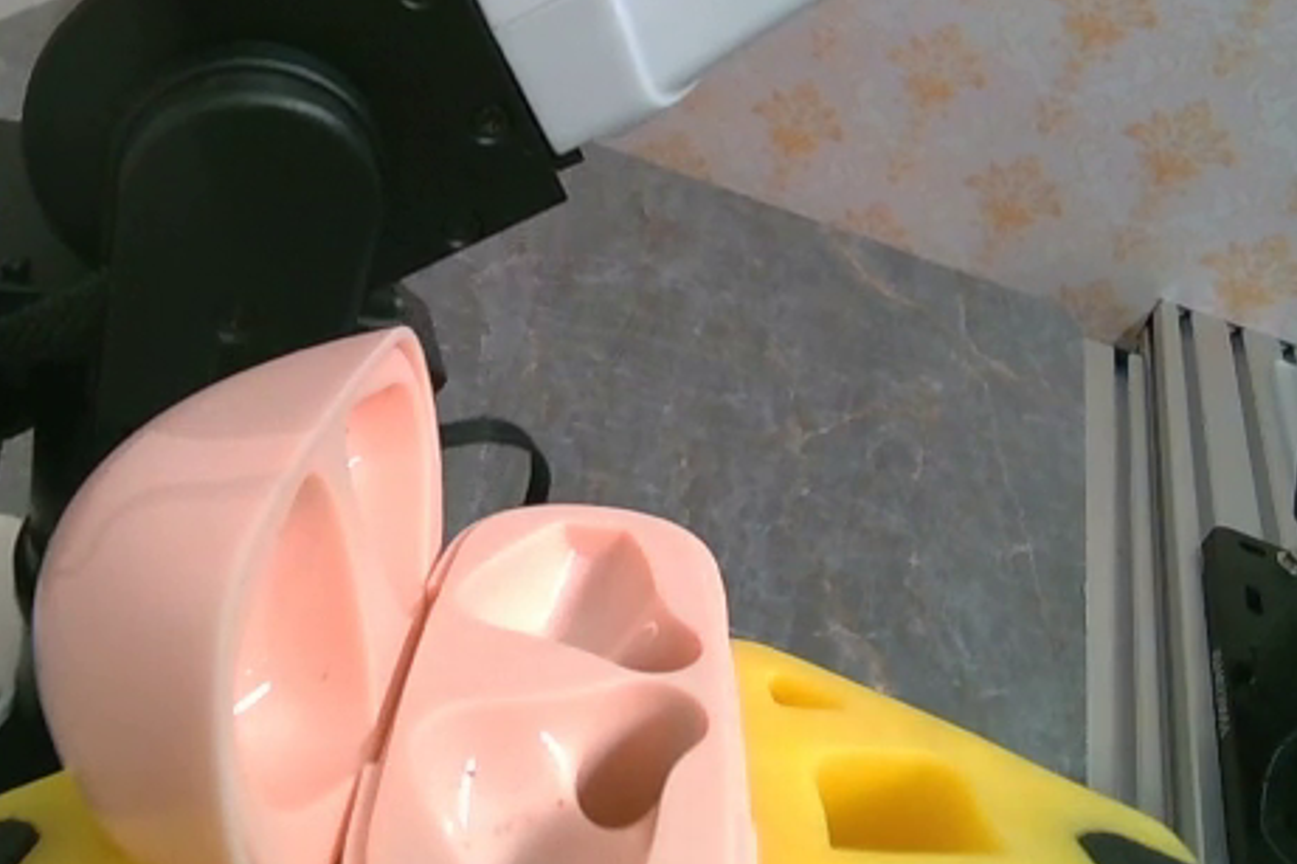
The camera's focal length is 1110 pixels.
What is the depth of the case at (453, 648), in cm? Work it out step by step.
Real size ≈ 4.2 cm
Edges: (37, 648), (727, 648)
Apparent size = 727 - 37 = 690 px
Distance = focal length × real size / apparent size = 1110 × 4.2 / 690 = 6.8 cm
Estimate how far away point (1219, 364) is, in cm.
63.1
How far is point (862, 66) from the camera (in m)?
0.688
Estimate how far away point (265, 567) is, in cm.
6.1
